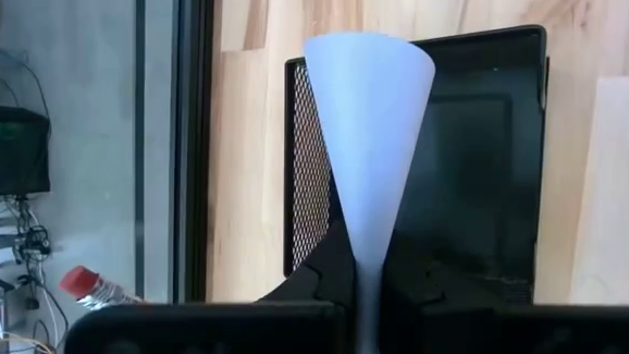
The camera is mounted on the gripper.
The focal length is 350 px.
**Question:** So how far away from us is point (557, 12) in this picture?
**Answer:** 14.5 cm

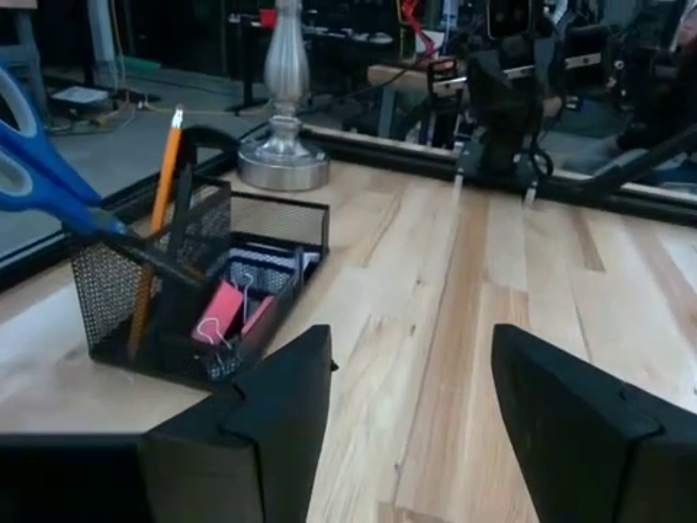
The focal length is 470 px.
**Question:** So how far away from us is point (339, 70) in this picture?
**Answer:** 403.4 cm

